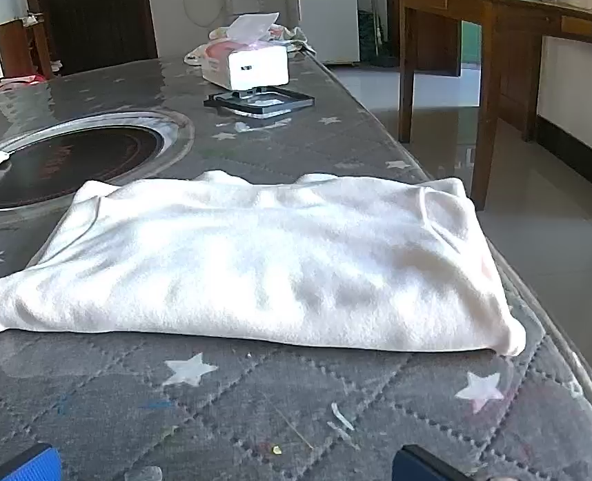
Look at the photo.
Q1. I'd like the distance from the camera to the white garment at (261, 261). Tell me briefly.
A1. Around 10.1 in.

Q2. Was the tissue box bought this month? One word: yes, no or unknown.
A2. Unknown

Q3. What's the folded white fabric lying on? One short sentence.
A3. It's lying on a grey quilted-pattern cover with white stars.

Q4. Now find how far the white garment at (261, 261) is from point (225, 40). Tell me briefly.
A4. About 21.2 in.

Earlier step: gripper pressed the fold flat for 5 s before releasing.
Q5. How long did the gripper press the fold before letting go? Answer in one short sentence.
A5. It pressed the fold for 5 s.

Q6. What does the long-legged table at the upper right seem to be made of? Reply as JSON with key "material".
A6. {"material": "wood"}

